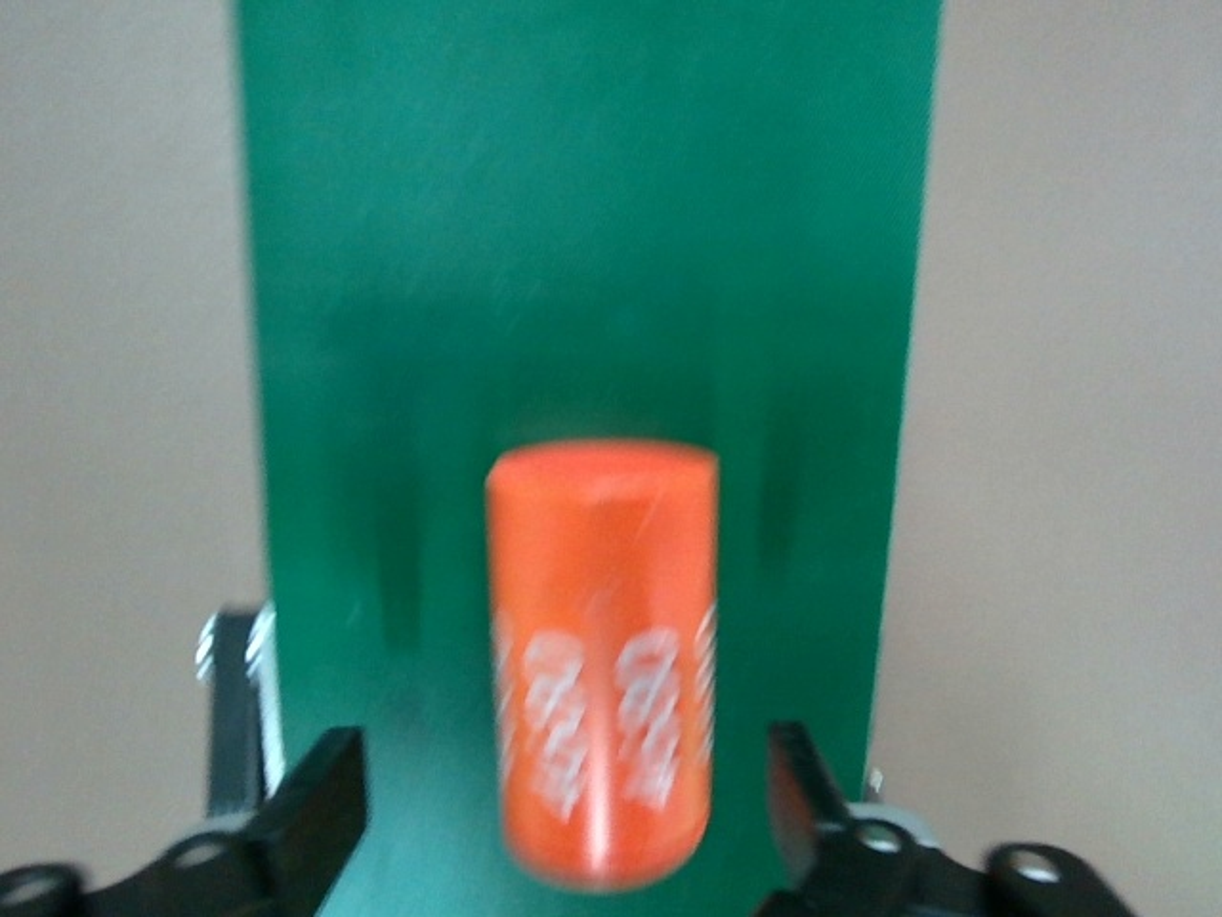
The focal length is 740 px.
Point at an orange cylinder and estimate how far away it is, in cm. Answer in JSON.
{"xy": [600, 524], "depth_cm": 12.9}
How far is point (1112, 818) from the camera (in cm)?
29.8
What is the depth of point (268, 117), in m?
0.146
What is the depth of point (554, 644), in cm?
13.4
